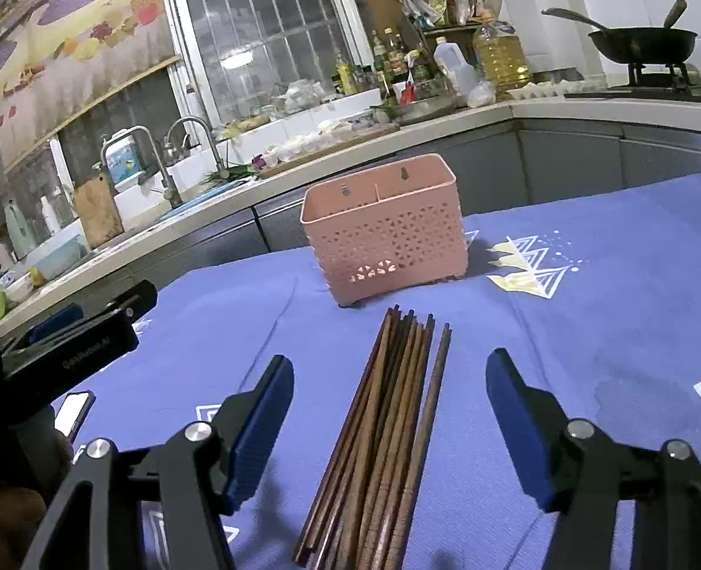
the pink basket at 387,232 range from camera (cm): 36.3
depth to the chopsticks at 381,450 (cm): 22.5
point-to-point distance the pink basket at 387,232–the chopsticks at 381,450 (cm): 21.5
